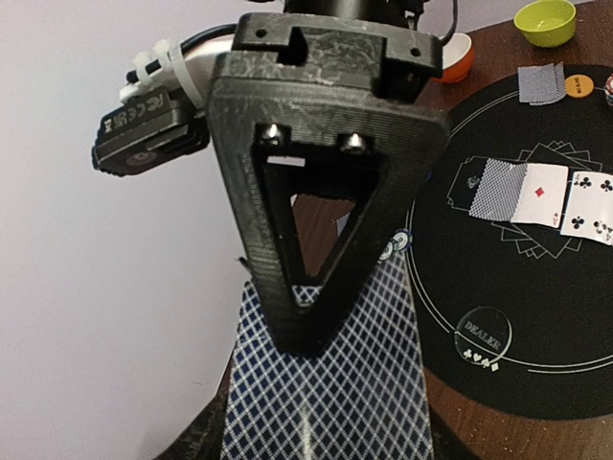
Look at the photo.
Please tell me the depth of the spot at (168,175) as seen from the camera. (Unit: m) about 0.531 metres
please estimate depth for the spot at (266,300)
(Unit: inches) about 3.5 inches
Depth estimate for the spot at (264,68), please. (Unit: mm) about 77 millimetres
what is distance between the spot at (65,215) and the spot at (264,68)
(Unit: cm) about 52.2 centimetres
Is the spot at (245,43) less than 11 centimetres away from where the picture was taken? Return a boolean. true
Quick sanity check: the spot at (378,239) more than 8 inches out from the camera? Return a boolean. false
